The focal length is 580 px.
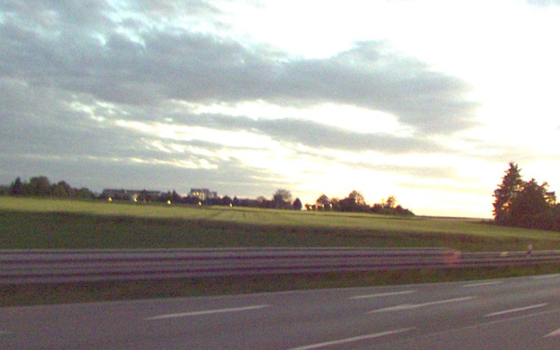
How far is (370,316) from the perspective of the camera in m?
11.0

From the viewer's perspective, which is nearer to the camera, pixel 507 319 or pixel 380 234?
pixel 507 319

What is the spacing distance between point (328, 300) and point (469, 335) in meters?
4.72

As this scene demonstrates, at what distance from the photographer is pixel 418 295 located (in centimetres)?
1518

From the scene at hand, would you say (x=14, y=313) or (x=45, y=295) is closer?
(x=14, y=313)

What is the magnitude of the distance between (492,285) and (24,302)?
1405 centimetres

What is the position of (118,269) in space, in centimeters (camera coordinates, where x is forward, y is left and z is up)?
(1399, 400, -224)

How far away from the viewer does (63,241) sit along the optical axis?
24.3m

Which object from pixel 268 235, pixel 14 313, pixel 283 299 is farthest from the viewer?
pixel 268 235

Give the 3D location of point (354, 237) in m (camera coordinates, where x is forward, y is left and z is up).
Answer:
(36.68, -4.55, -3.76)

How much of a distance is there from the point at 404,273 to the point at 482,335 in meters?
11.8

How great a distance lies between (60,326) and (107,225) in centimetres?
2970

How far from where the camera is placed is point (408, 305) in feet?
42.5

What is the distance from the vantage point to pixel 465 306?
42.5 feet

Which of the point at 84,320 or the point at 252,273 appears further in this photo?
the point at 252,273

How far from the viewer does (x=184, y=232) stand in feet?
112

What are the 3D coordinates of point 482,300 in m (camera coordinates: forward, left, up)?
(14.38, -4.82, -2.91)

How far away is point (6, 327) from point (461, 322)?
25.3 feet

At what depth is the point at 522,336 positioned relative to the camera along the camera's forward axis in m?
9.01

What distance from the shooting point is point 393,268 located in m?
20.3

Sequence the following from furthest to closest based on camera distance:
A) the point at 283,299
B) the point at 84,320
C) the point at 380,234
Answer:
the point at 380,234
the point at 283,299
the point at 84,320

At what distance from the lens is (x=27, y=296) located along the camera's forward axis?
12.7 m

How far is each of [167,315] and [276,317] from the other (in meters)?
2.04
